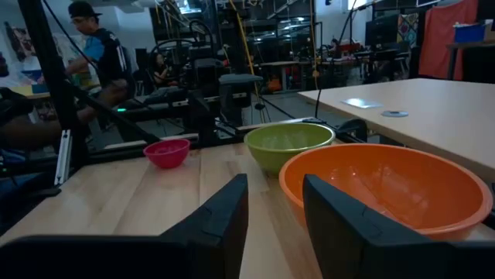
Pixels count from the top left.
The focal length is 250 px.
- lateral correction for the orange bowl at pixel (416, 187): right
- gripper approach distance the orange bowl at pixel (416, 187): 0.187m
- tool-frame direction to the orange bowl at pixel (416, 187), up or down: down
